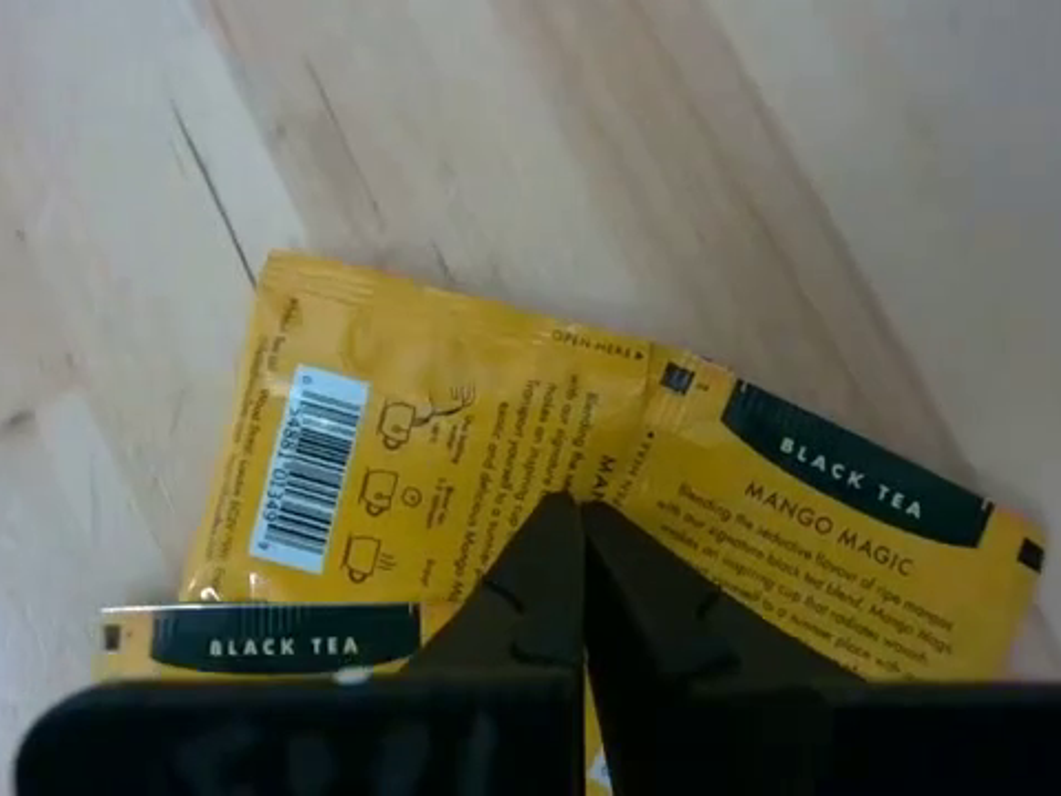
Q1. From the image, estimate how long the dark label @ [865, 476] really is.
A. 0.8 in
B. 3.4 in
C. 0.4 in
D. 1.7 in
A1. D. 1.7 in

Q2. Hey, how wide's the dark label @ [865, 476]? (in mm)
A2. 10 mm

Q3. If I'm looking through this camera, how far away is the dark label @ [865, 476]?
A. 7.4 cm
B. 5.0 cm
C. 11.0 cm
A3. C. 11.0 cm

